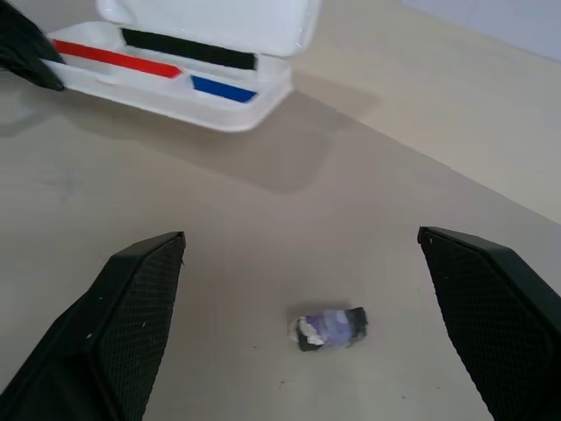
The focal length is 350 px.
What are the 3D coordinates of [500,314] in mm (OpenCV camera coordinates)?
(43, 20, 67)

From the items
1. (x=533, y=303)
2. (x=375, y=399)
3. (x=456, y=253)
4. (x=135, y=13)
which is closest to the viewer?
(x=533, y=303)

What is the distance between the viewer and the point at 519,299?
2.45 inches

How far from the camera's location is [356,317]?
19.0cm

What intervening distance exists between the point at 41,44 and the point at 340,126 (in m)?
0.244

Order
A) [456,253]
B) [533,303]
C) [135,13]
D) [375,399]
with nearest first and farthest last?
[533,303]
[456,253]
[375,399]
[135,13]

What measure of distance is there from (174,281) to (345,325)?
11.9 centimetres

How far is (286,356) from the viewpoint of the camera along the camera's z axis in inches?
7.24

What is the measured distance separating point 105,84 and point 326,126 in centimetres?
18.8

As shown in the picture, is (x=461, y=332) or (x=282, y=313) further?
(x=282, y=313)

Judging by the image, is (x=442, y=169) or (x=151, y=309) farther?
(x=442, y=169)

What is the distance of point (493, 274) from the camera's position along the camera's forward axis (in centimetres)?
6.9

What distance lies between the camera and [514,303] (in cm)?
6.3

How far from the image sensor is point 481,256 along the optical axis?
0.073 metres

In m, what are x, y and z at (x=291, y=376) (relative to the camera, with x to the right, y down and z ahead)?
(0.007, 0.086, 0.178)

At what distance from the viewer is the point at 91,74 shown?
0.225m

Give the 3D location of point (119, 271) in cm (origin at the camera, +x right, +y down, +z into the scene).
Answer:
(-3.1, 1.2, 6.8)

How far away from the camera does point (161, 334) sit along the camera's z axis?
0.081 metres

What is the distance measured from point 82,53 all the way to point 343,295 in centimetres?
26.8

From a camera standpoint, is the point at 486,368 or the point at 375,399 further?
the point at 375,399

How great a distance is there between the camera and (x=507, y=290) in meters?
0.065
